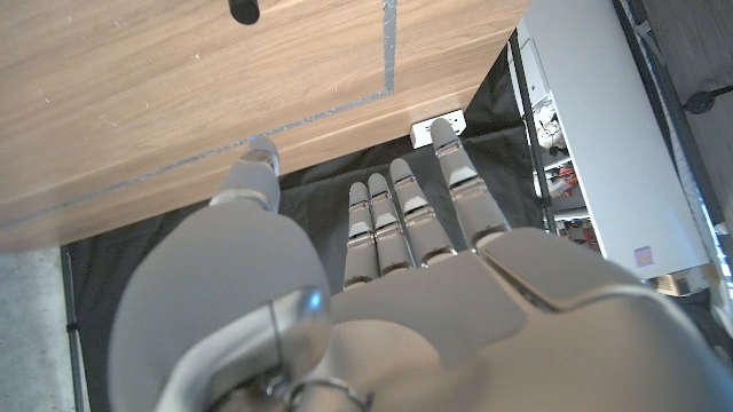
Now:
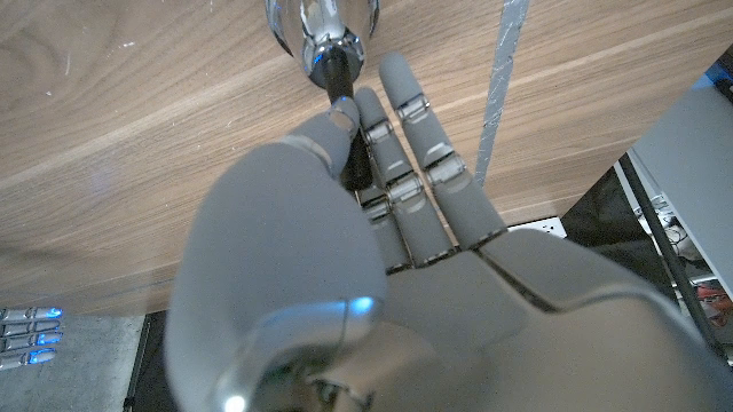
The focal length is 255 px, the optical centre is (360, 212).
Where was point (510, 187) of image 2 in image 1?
[418, 78]
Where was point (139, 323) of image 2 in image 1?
[54, 256]
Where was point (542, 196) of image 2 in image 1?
[447, 88]
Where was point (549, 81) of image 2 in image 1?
out of view
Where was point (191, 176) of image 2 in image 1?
[69, 62]
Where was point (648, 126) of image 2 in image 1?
[520, 16]
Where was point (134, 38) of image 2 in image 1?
out of view
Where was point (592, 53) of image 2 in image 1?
out of view
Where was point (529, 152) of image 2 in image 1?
[429, 40]
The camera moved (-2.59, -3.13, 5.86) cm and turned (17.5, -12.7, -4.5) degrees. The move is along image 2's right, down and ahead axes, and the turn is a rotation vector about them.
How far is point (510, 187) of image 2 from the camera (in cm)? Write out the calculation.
Match in image 1: (418, 78)
Lens distortion: small, but non-square pixels can throw off triangulation
Estimated depth: about 45.2 cm
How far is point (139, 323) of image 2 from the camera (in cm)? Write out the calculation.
Match in image 1: (54, 256)
Lens distortion: small, but non-square pixels can throw off triangulation
Estimated depth: about 100.5 cm
